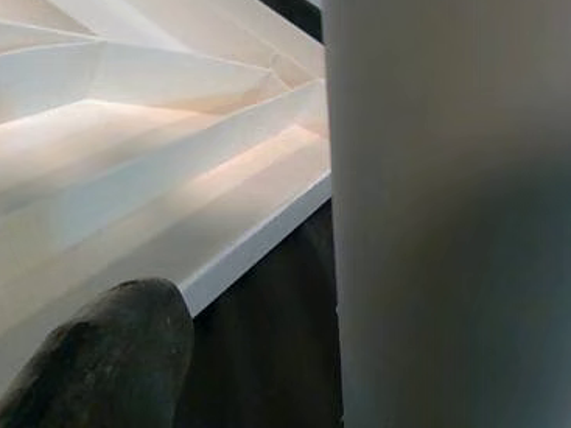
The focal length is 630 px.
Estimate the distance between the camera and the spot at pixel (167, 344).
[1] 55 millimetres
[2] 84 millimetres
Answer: 2
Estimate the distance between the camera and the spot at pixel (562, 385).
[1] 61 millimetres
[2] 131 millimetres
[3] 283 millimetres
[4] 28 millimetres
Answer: 1
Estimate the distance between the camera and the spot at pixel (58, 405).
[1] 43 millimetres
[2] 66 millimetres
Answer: 2
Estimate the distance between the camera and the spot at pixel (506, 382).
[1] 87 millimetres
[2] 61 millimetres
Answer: 2
